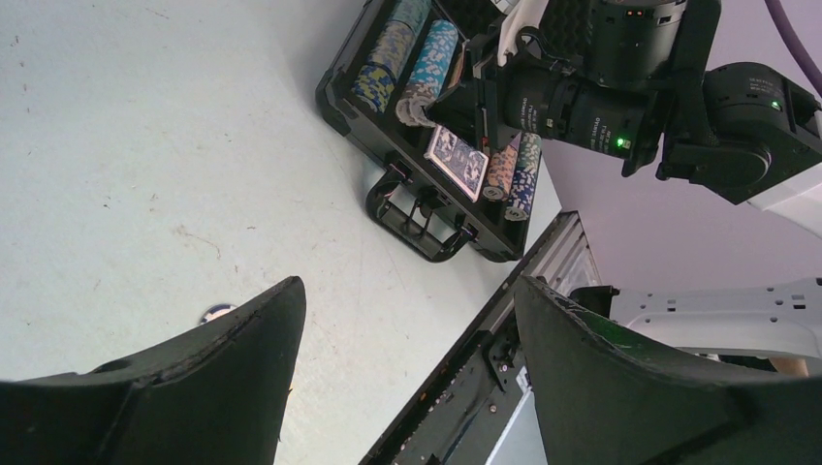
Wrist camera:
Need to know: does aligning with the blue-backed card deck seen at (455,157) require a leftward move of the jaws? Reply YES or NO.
NO
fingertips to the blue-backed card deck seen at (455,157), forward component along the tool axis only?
Looking down the gripper's axis, the fingertips are behind the blue-backed card deck seen at (455,157) by 11.4 in.
